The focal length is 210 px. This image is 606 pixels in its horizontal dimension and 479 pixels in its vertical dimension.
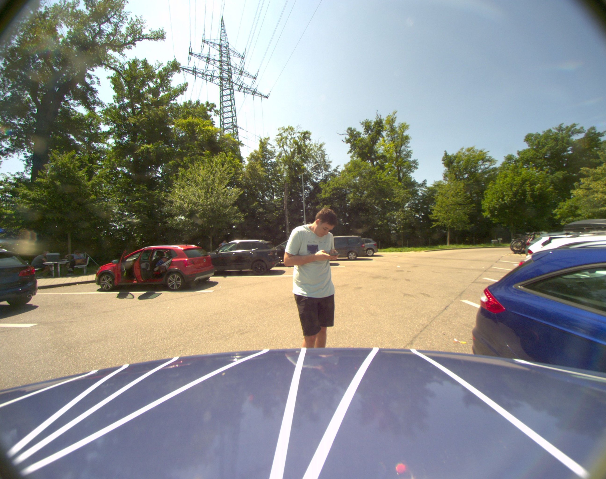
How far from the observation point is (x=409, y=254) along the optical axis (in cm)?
1873

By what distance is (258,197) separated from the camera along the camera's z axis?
2449cm

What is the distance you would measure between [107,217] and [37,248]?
8361mm

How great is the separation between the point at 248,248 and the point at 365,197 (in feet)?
66.4

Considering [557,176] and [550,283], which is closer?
[550,283]

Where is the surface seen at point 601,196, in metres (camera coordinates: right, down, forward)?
(18.46, -2.80, 13.22)

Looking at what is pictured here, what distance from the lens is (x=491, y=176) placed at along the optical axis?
123 ft

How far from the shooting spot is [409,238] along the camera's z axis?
35.7 m

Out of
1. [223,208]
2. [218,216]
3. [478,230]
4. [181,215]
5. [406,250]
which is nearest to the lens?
[218,216]

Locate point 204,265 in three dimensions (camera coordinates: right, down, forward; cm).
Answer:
(-355, 85, 755)

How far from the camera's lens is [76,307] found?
19.3ft

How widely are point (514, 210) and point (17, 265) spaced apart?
36.9 metres

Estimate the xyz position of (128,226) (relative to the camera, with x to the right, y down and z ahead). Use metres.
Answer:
(-15.42, -1.39, 18.70)

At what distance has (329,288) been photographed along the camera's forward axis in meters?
2.25

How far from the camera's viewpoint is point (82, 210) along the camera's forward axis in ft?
38.5

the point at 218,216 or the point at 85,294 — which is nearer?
the point at 85,294

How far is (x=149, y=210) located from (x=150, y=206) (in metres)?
2.20

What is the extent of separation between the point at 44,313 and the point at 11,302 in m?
0.64

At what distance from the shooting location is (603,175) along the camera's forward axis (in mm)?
14093

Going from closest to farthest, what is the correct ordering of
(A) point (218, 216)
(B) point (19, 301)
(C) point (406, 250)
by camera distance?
(B) point (19, 301) < (A) point (218, 216) < (C) point (406, 250)

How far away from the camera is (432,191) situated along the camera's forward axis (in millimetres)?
36865

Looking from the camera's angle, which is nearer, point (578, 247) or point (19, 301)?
point (578, 247)

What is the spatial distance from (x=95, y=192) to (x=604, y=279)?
18.6 m
